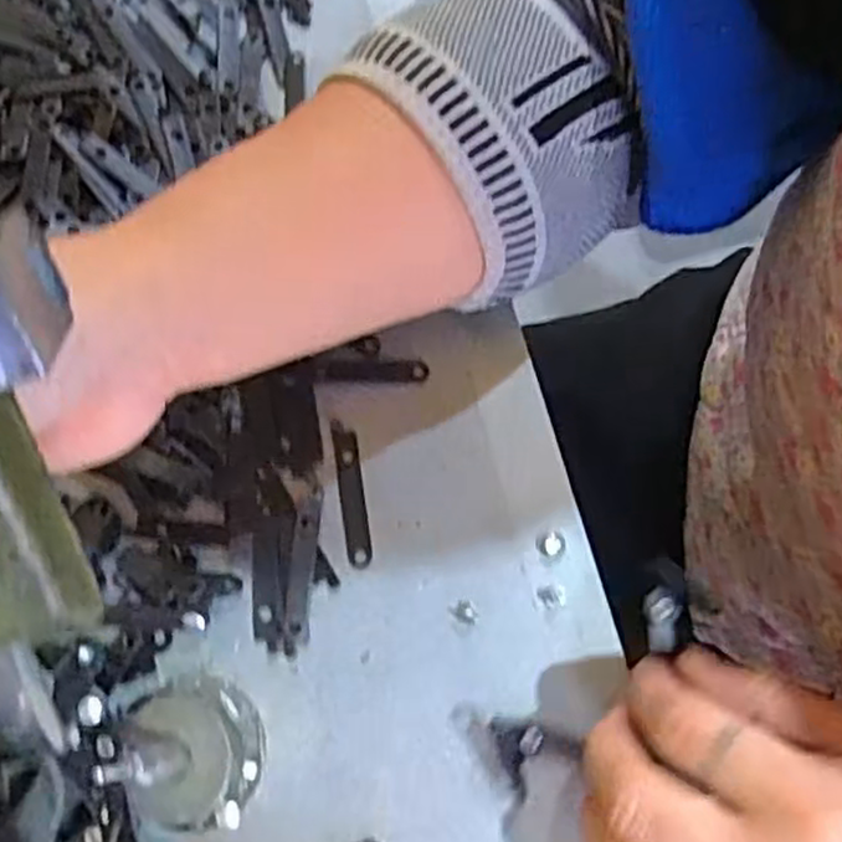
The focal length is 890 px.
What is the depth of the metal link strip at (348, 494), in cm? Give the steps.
Opposite edges: (342, 423), (362, 569)
Real size ≈ 5.4 cm
Apparent size = sqrt((362 - 342)^2 + (569 - 423)^2) = 147 px
Depth = focal length * real size / apparent size = 890 * 5.4 / 147 = 32.7 cm
